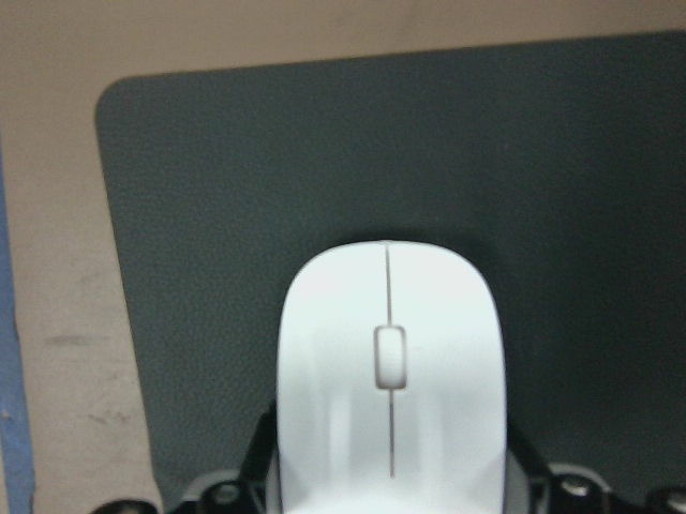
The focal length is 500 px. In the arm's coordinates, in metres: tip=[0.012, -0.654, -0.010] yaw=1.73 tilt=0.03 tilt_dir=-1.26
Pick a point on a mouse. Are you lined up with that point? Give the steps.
Mouse: at (391, 418)
Going straight down, the gripper lands at: (381, 436)
Gap right in the picture ≈ 0.002 m
Gap up in the picture ≈ 0.021 m
Picture right, in the arm's axes = (cos(yaw), sin(yaw)) = (cos(1.73), sin(1.73)) = (-0.159, 0.987)
Picture up, in the arm's axes = (-sin(yaw), cos(yaw)) = (-0.987, -0.159)
Move = gap right × picture right + gap up × picture up = 0.002 × (-0.159, 0.987) + 0.021 × (-0.987, -0.159) = (-0.021, -0.001) m
New position = tip + move = (0.012, -0.654) + (-0.021, -0.001) = (-0.009, -0.655) m
Length of the move = √((-0.021)² + (-0.001)²) = 0.021 m
Lined up (within 0.02 m)? 0.021 ≥ 0.02, so no
